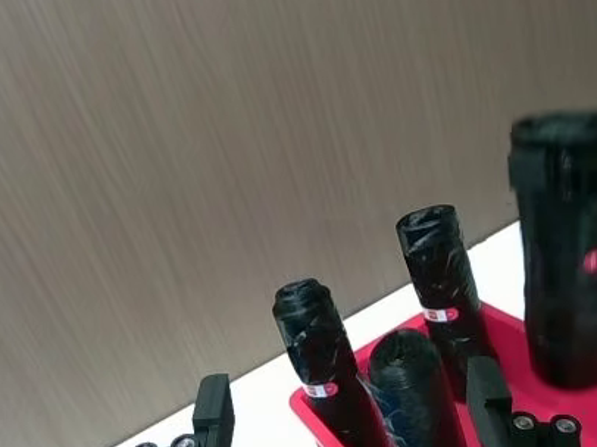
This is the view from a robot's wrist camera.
Compute the depth of the spot at (408, 106) in camera coordinates. (in m) Round it. Number only. -> 0.62
If I'm looking through this camera, how far away is the spot at (428, 141) in m? Round it. Number only. -> 0.64
what is distance of the spot at (38, 322) to the camera
(in m) Round it. Number only. -> 0.52
